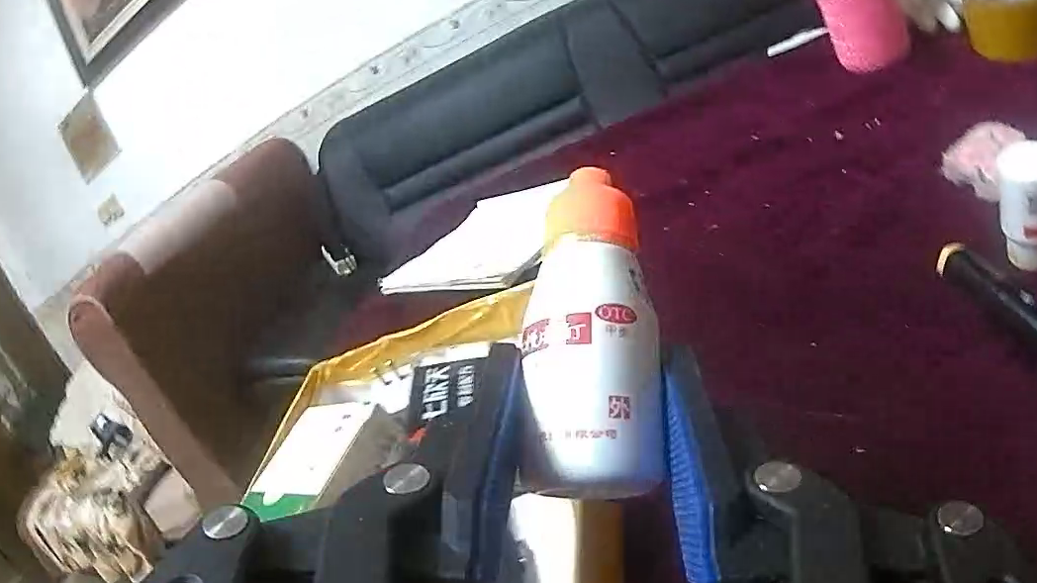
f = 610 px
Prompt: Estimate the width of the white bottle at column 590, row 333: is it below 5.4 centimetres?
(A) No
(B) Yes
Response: B

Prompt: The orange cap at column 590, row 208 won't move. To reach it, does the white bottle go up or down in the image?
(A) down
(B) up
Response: B

